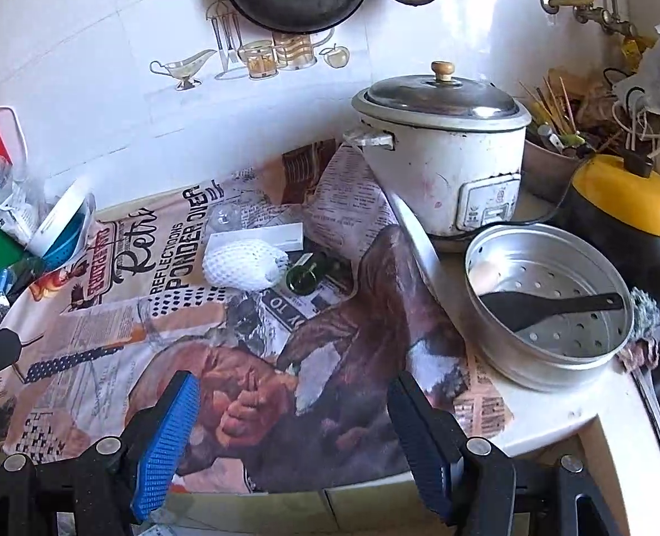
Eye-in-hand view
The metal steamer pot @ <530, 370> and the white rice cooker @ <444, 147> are 10.0 inches apart.
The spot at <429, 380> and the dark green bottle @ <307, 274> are 7.4 inches apart.
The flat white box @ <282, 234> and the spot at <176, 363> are 9.8 inches apart.
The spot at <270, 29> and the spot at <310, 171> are 11.5 inches apart.
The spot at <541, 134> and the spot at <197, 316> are 25.0 inches apart.
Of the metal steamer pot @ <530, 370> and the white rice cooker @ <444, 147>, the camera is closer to the metal steamer pot.
